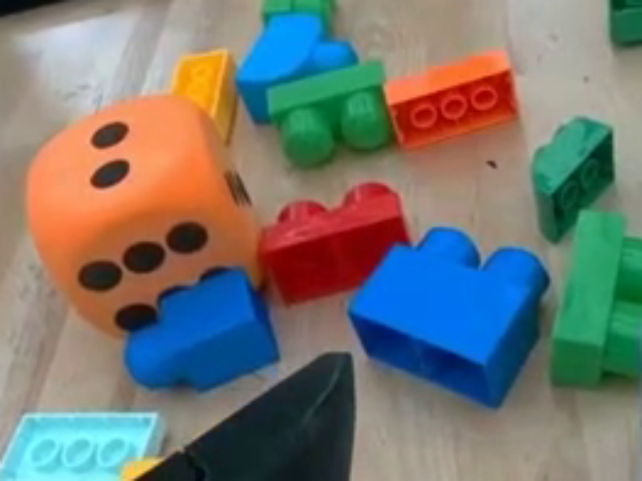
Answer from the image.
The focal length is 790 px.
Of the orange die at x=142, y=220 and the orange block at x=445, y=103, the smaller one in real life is the orange block.
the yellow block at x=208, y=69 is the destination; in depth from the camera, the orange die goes farther
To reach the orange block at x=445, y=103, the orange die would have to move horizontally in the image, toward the right.
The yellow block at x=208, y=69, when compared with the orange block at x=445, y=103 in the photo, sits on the left.
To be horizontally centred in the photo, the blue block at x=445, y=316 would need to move left.
